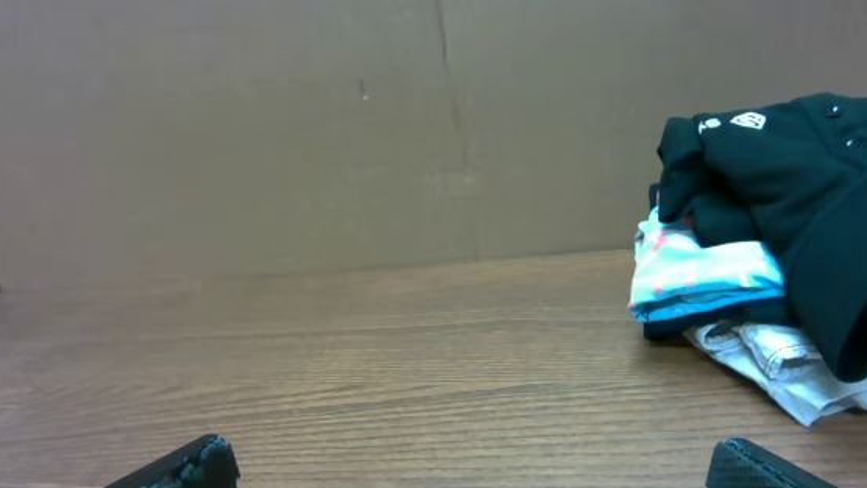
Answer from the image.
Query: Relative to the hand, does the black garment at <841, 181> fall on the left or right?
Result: Right
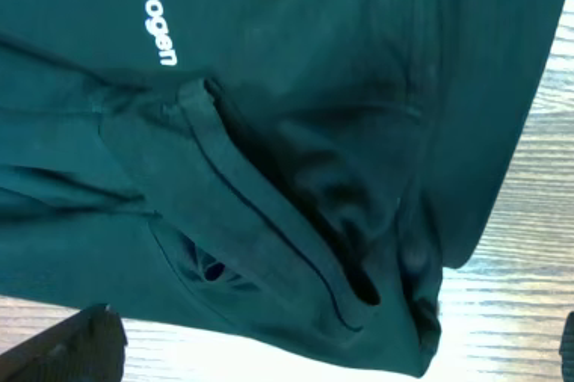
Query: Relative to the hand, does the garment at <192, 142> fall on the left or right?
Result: Left
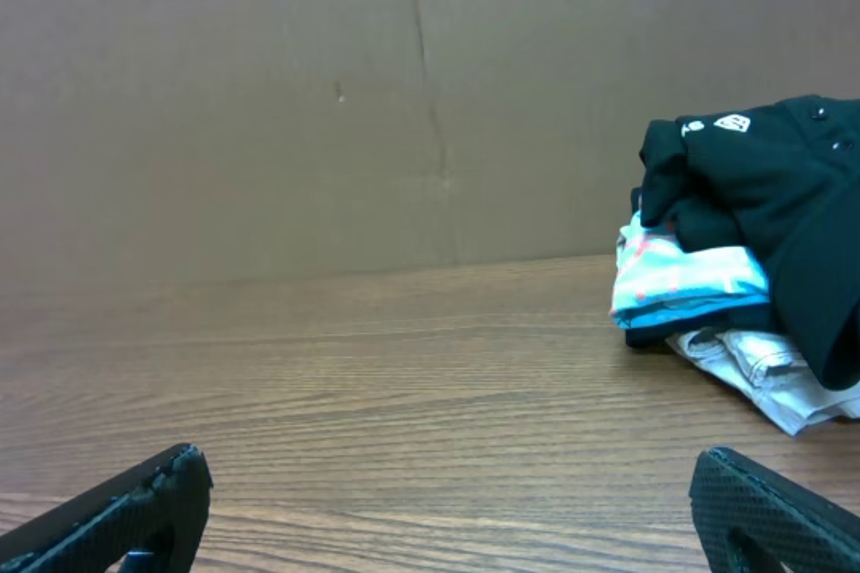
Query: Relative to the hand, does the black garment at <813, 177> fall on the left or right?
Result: Right
